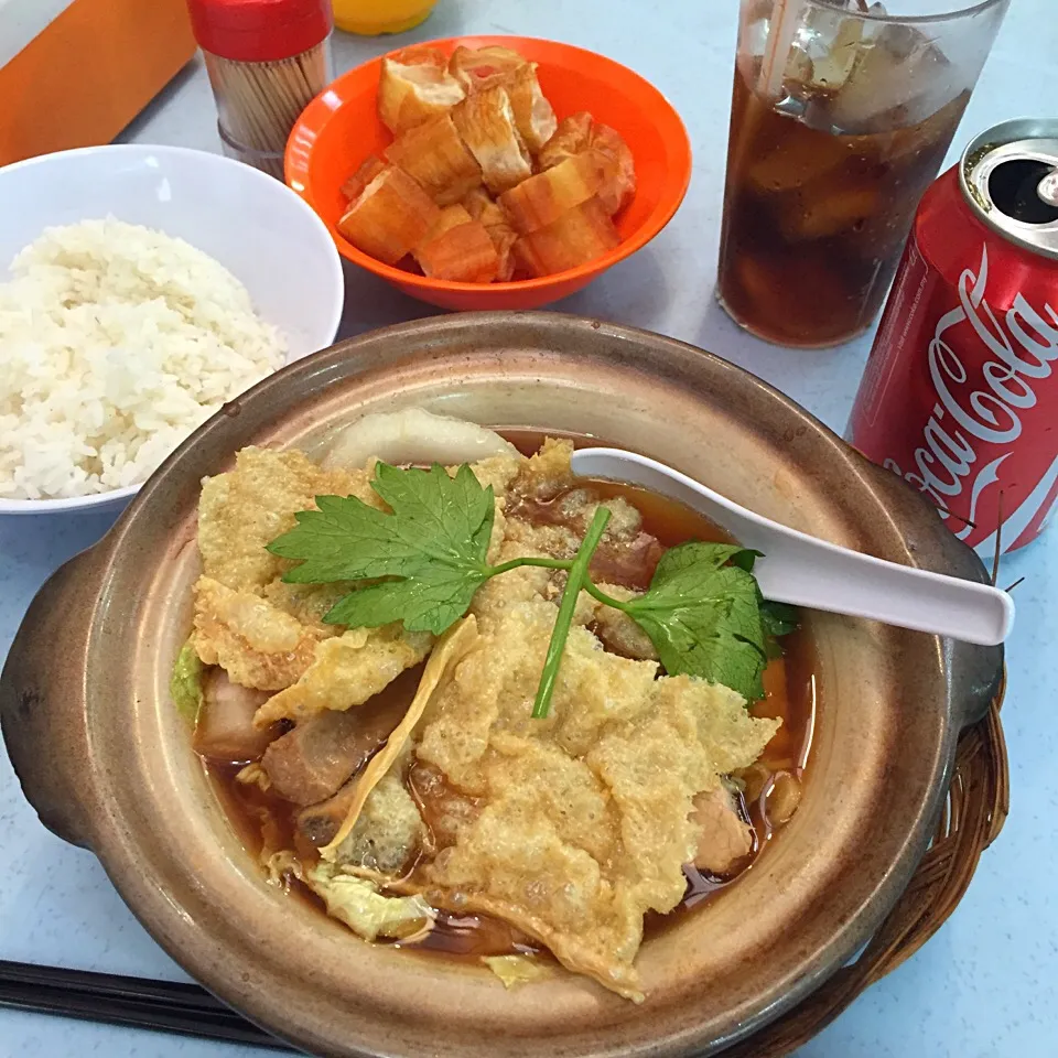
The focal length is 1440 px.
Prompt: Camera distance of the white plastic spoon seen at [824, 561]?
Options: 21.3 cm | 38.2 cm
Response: 38.2 cm

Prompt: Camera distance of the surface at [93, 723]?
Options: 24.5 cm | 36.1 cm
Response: 36.1 cm

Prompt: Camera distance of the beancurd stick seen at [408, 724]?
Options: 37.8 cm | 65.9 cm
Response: 37.8 cm

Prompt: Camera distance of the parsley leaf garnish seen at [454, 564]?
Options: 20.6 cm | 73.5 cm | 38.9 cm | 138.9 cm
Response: 38.9 cm

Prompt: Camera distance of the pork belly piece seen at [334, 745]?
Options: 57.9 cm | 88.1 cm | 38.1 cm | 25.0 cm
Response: 38.1 cm

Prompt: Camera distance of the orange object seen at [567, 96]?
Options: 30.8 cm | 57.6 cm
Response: 57.6 cm

